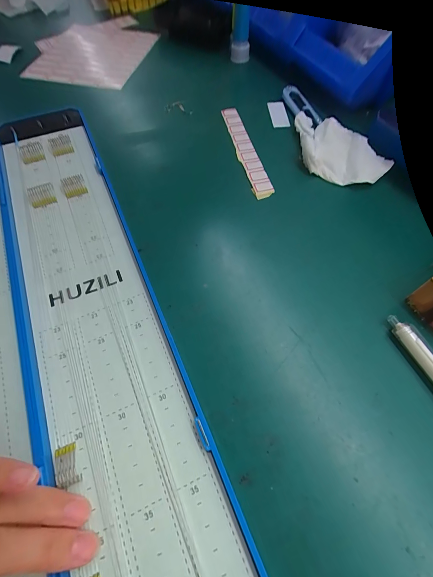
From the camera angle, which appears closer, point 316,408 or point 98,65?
point 316,408

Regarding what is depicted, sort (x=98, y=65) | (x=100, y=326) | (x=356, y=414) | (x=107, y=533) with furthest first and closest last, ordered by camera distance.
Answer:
(x=98, y=65) > (x=100, y=326) > (x=356, y=414) > (x=107, y=533)

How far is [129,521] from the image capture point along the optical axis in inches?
5.75

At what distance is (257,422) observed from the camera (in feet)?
0.567

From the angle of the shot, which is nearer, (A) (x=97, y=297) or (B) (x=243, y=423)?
(B) (x=243, y=423)

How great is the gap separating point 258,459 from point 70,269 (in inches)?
7.35

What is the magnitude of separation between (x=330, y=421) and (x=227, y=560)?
3.50 inches

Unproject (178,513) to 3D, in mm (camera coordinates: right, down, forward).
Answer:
(-20, 116, 148)

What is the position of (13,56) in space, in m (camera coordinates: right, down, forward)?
(-0.274, -0.313, 0.385)

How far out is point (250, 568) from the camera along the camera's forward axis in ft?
0.451

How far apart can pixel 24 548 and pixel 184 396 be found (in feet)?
0.310

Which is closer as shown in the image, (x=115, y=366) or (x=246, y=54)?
(x=115, y=366)

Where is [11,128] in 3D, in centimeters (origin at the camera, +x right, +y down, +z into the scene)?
(-21.3, -16.6, 29.7)

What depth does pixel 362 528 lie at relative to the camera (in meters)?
0.149

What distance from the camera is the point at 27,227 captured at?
242mm

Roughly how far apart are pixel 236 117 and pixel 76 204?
193mm

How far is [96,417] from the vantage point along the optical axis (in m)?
0.170

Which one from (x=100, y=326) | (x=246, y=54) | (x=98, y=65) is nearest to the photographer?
(x=100, y=326)

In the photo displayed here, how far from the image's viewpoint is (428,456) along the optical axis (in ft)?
0.536

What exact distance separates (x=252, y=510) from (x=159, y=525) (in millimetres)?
48

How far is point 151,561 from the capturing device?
138 mm

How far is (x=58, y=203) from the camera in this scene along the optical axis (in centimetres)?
25.5

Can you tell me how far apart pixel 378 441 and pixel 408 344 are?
0.209 ft
